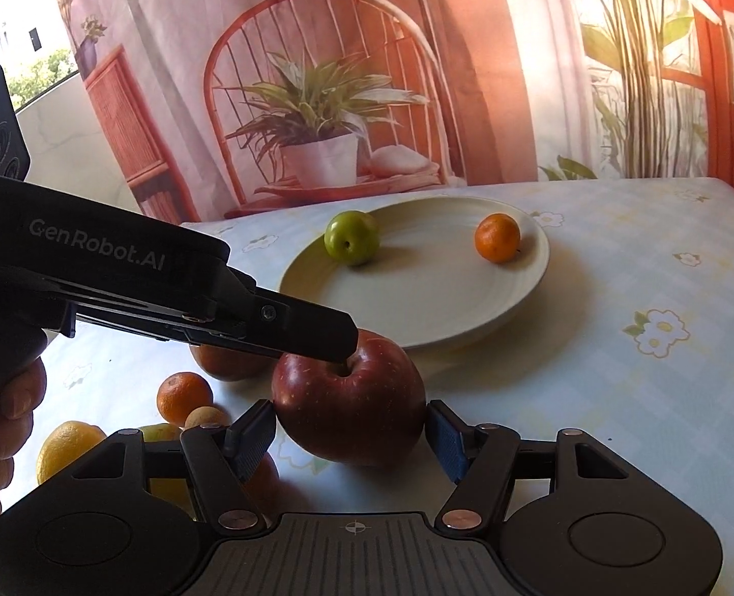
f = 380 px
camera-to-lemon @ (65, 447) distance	15.5 centimeters.
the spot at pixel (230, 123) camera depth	58.6 centimeters.
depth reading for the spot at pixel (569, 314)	21.1 centimeters.
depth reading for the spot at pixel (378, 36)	43.1 centimeters.
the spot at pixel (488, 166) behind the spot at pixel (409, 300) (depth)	25.4 centimeters.
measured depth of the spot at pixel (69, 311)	10.0 centimeters.
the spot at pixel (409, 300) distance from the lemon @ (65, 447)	24.2 centimeters.
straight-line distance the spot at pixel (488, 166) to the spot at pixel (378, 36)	24.3 centimeters.
